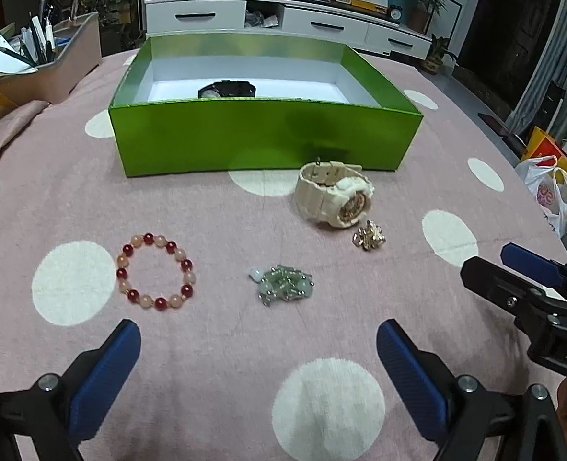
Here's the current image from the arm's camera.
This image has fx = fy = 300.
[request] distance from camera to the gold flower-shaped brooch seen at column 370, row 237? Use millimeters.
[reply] roughly 223 millimeters
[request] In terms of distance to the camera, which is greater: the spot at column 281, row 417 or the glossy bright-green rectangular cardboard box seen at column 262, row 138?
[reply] the glossy bright-green rectangular cardboard box seen at column 262, row 138
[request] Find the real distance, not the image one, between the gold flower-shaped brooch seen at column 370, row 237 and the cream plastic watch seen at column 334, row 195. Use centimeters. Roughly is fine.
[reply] roughly 5 centimeters
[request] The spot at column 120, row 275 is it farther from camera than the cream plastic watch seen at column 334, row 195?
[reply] no
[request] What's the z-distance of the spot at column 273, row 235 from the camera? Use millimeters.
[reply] roughly 222 millimeters
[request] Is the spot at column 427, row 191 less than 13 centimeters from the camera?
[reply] no
